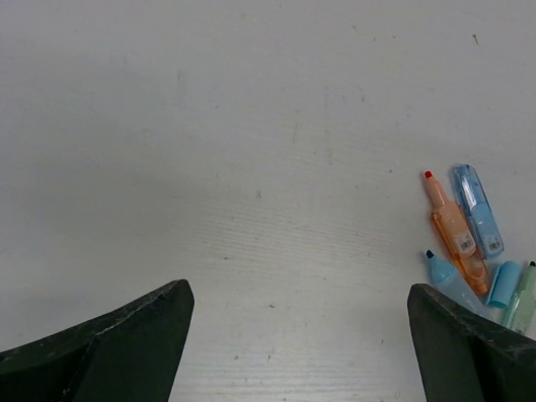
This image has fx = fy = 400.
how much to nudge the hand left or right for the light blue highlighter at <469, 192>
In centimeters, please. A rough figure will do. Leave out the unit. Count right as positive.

14

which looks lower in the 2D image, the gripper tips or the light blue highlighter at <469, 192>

the gripper tips

